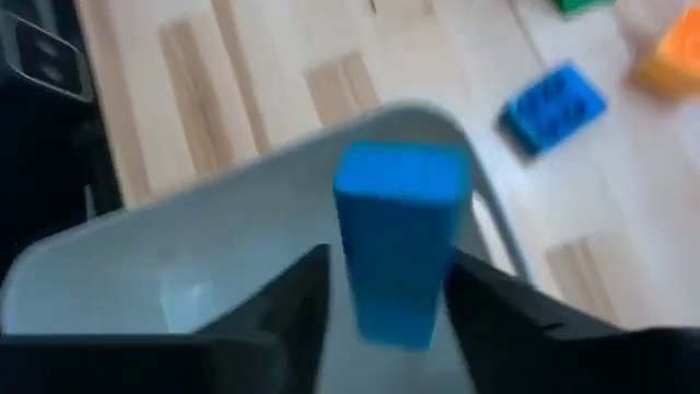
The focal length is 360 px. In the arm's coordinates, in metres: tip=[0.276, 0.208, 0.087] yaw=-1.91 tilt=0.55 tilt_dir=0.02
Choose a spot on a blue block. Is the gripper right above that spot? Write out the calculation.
Blue block: pixel (401, 187)
Where the gripper would land: (392, 259)
Error right in the image ~ 0.007 m
Error up in the image ~ 0.014 m
Image right, in the arm's axes = (cos(yaw), sin(yaw)) = (cos(-1.91), sin(-1.91)) = (-0.333, -0.943)
Image up, in the arm's axes = (-sin(yaw), cos(yaw)) = (0.943, -0.333)
Move = error right * image right + error up * image up = 0.007 * (-0.333, -0.943) + 0.014 * (0.943, -0.333) = (0.011, -0.011) m
Goal = tip + move = (0.276, 0.208) + (0.011, -0.011) = (0.287, 0.197) m
Distance to move = sqrt(0.011**2 + (-0.011)**2) = 0.016 m
Lined up (within 0.02 m)? 0.016 < 0.02, so yes
